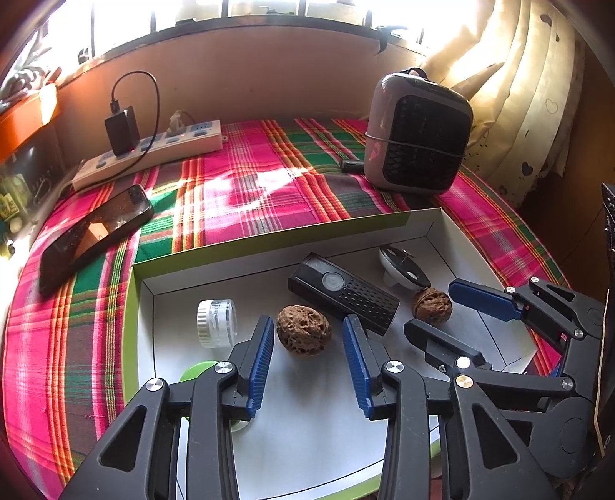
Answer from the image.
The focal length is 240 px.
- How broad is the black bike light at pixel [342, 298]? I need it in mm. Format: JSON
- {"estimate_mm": 26}
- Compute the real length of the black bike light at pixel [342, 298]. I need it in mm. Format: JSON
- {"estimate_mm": 64}
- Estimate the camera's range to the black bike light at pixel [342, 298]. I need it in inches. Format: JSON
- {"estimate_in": 5.2}
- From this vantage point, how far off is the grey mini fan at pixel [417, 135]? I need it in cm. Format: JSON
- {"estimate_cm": 19.0}
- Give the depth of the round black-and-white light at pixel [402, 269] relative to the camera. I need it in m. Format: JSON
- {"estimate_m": 0.147}
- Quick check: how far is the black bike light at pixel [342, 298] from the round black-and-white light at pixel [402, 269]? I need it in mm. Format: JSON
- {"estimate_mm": 47}
